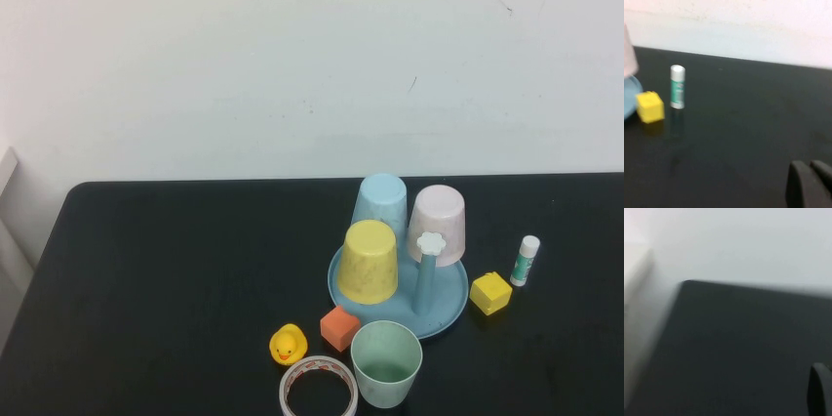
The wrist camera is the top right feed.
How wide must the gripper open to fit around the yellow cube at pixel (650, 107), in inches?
The estimated width of the yellow cube at pixel (650, 107) is 1.5 in.

